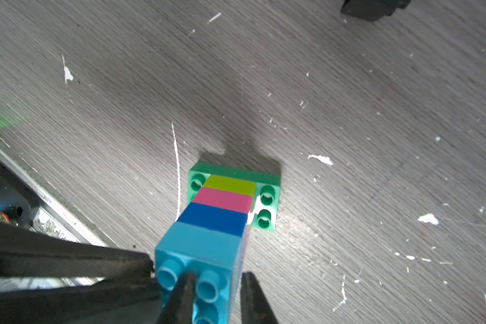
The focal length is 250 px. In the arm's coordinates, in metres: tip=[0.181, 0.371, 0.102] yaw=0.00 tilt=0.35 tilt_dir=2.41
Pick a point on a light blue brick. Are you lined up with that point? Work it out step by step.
Light blue brick: pixel (194, 248)
Spot straight below the gripper: (223, 283)
Error right in the picture ≈ -0.013 m
Error up in the picture ≈ 0.010 m
Picture right, in the arm's axes = (cos(yaw), sin(yaw)) = (cos(0.00), sin(0.00)) = (1.000, 0.000)
Picture up, in the arm's axes = (-sin(yaw), cos(yaw)) = (0.000, 1.000)
Move = error right * picture right + error up * picture up = -0.013 * (1.000, 0.000) + 0.010 * (0.000, 1.000) = (-0.013, 0.010) m
Goal = tip + move = (0.181, 0.371) + (-0.013, 0.010) = (0.168, 0.381) m
Length of the move = sqrt((-0.013)^2 + 0.010^2) = 0.016 m
Lined up (within 0.02 m)? 0.016 < 0.02, so yes
